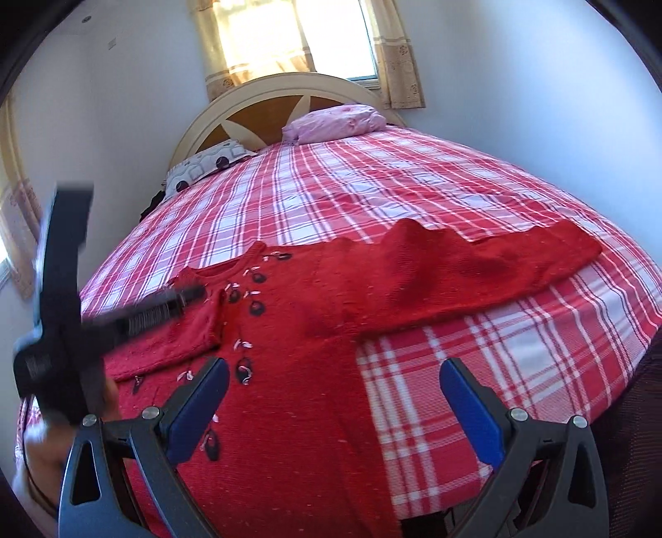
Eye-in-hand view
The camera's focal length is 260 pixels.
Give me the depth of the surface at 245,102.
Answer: 1363 mm
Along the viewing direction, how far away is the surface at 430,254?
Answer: 263 mm
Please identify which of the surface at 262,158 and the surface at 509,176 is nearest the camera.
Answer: The surface at 509,176
